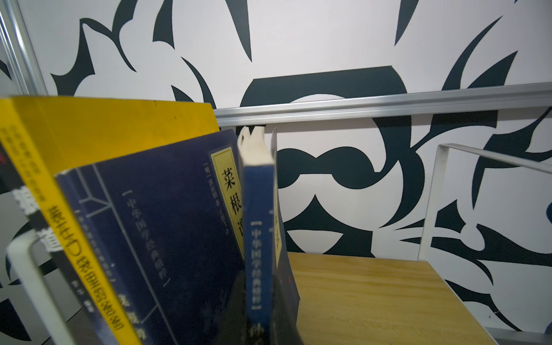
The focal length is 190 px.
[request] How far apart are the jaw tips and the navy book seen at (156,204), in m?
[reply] 0.068 metres
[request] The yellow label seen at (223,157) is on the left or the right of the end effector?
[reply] left
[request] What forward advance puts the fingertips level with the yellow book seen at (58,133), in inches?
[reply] 0.5 inches
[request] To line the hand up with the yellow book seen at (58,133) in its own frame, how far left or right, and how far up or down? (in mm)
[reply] left 83 millimetres and up 67 millimetres
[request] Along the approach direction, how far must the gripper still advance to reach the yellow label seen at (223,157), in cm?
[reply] 8.7 centimetres
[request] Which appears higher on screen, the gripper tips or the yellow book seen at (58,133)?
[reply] the yellow book seen at (58,133)
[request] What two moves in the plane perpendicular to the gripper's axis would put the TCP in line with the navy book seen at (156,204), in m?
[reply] left 0.058 metres and up 0.030 metres
